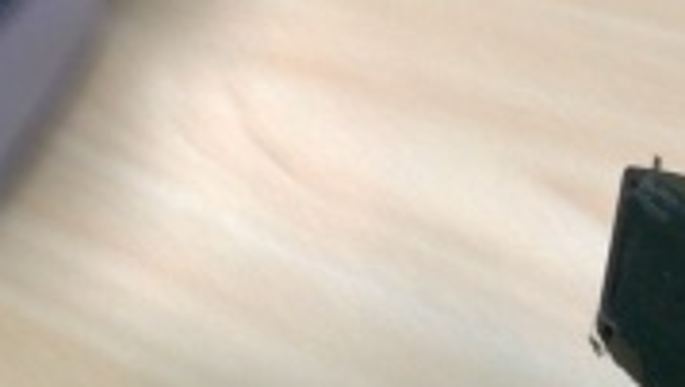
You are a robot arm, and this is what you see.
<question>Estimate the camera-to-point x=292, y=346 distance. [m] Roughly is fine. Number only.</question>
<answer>0.16</answer>
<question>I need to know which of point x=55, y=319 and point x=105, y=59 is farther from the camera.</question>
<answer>point x=105, y=59</answer>
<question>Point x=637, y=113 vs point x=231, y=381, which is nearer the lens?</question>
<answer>point x=231, y=381</answer>
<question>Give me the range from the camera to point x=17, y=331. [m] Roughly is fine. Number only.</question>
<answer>0.16</answer>
